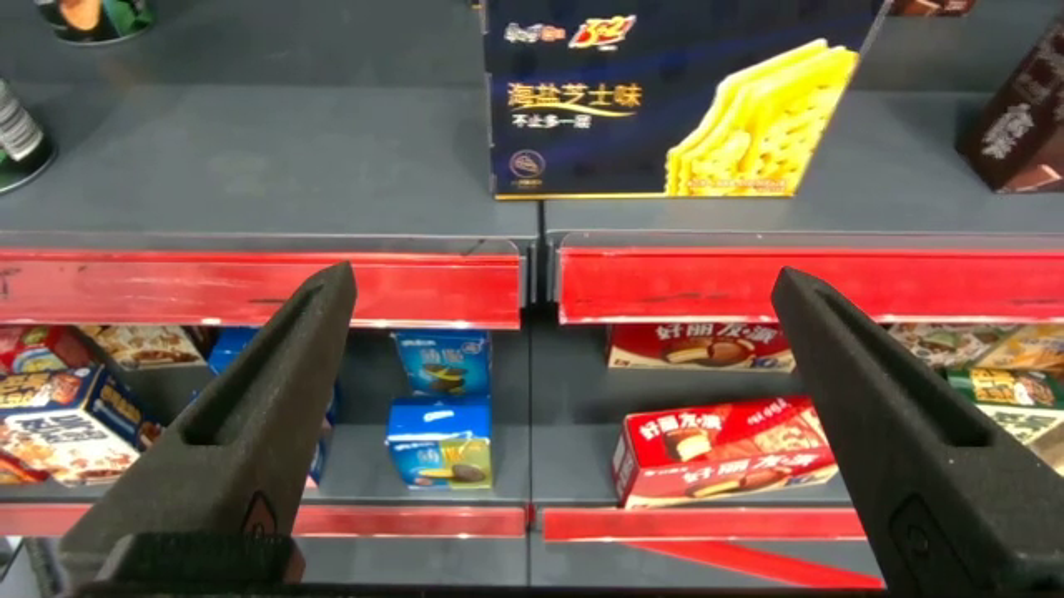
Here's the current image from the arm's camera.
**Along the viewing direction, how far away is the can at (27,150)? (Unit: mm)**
The depth is 297mm.

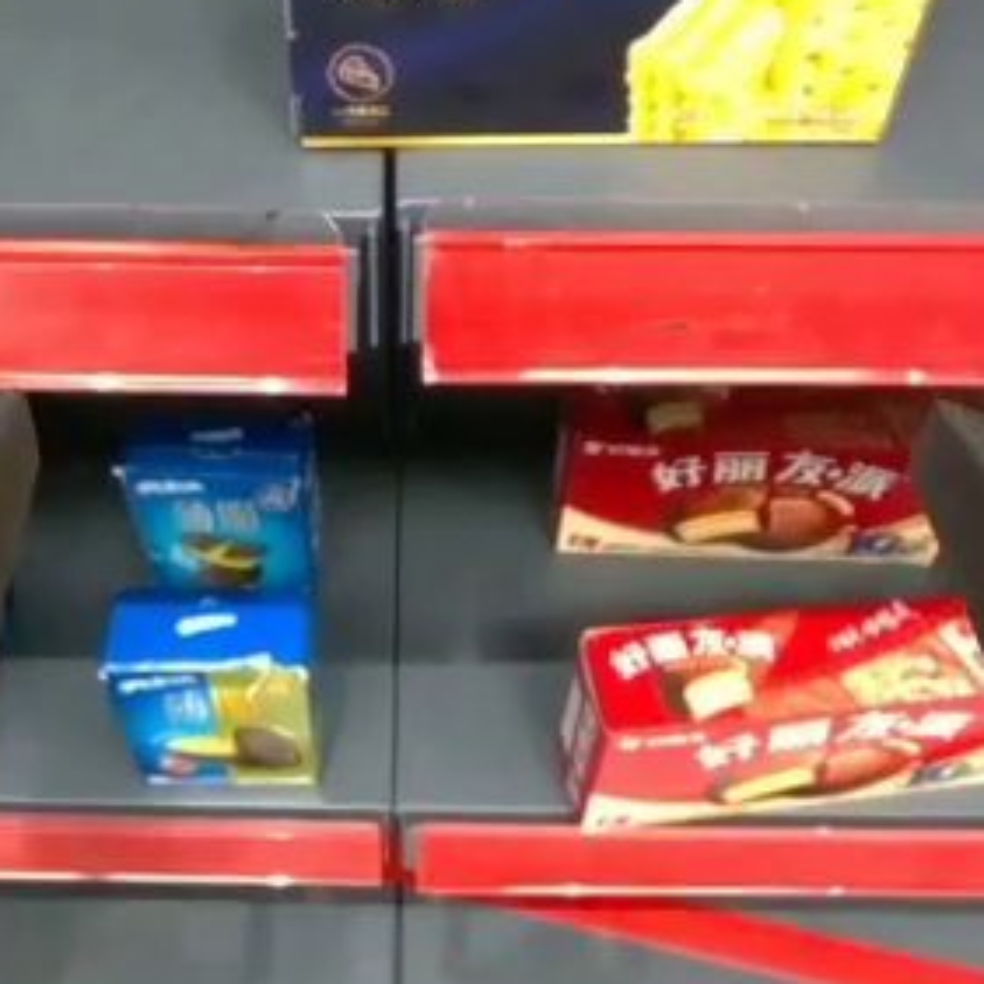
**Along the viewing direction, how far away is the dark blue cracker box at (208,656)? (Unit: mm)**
The depth is 534mm.

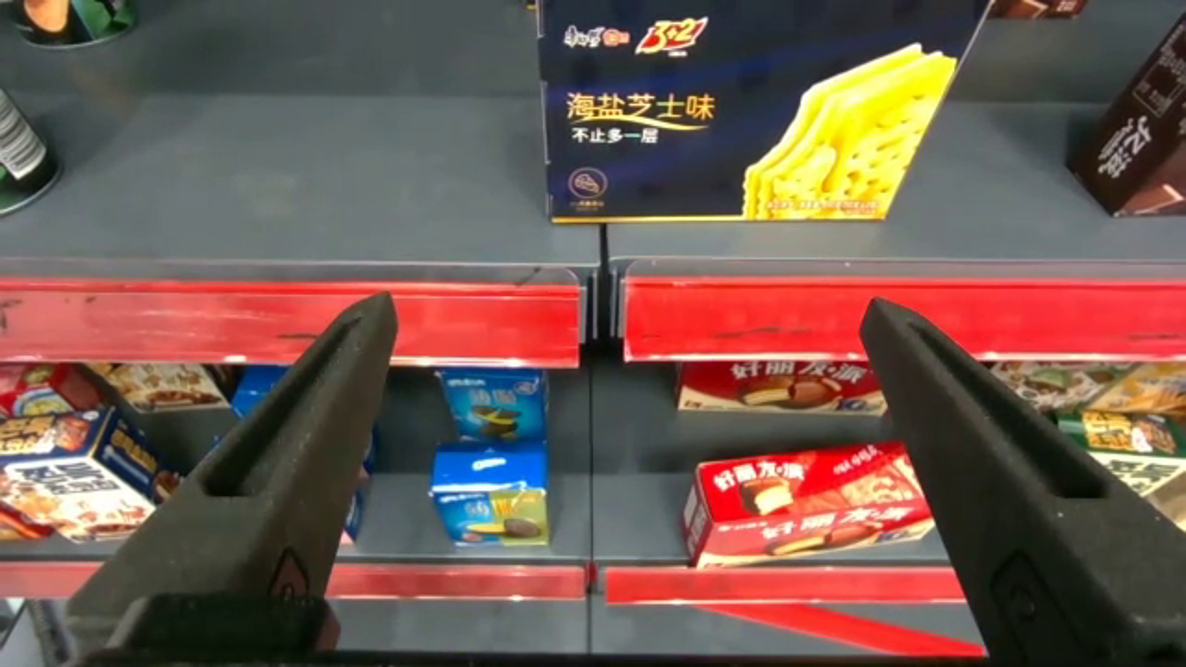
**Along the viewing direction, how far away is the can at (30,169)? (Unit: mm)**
The depth is 297mm.

